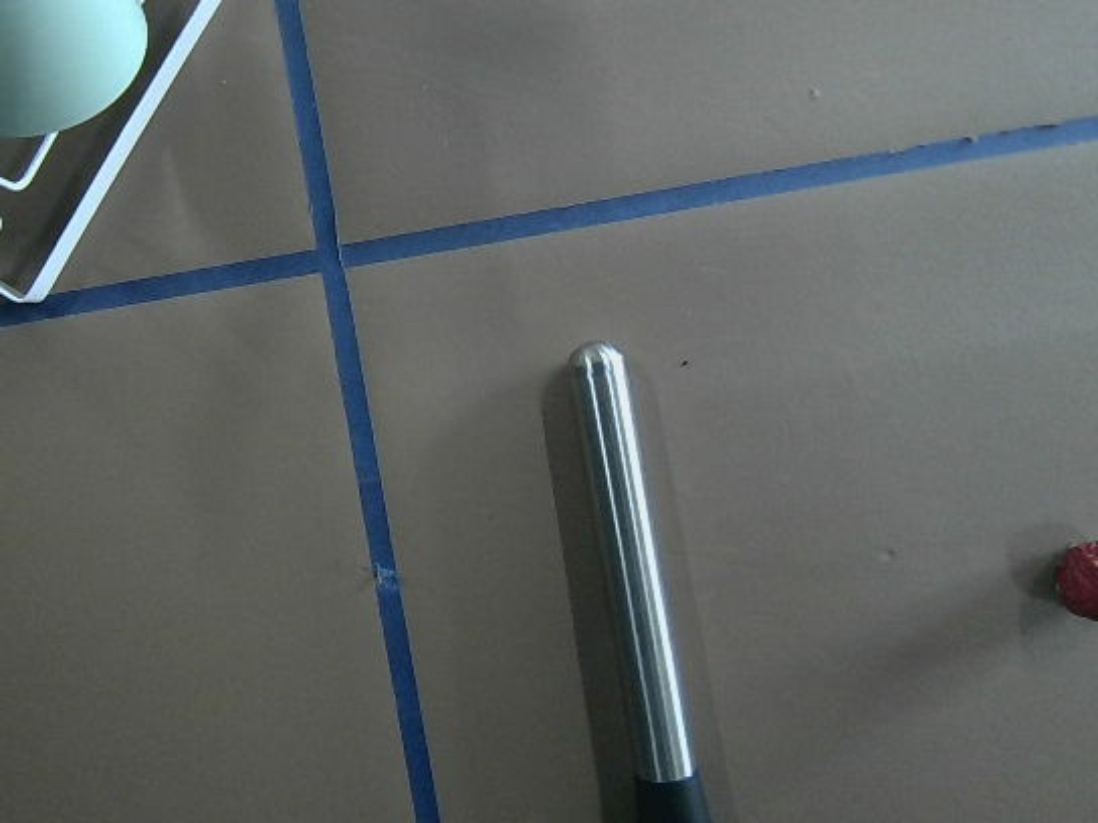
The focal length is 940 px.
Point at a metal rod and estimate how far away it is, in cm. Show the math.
Location: (665, 761)
Edge pixels: (595, 343), (667, 780)
Apparent size = sqrt((667 - 595)^2 + (780 - 343)^2) = 443 px
Physical size: about 17.4 cm
Depth = focal length * physical size / apparent size = 940 * 17.4 / 443 = 36.9 cm
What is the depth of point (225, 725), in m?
0.387
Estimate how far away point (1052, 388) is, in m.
0.382
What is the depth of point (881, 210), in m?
0.382
